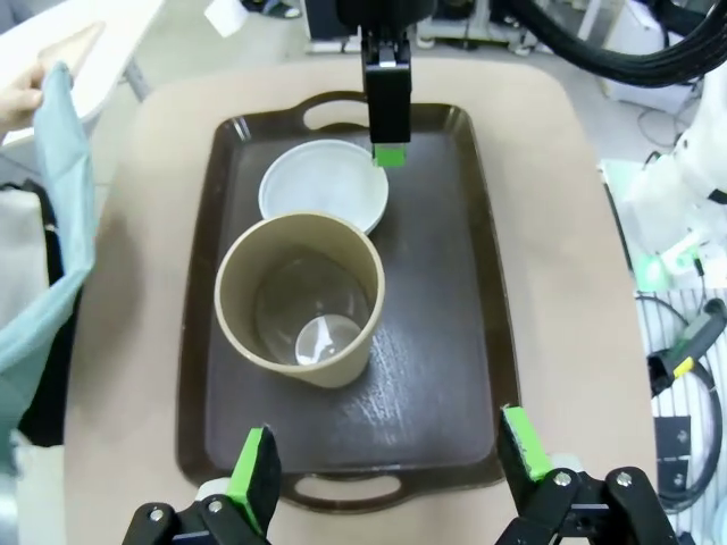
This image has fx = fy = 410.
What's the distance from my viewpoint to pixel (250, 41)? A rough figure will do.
6 ft
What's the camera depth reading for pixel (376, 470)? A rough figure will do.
1 ft
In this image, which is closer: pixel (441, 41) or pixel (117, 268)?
pixel (117, 268)
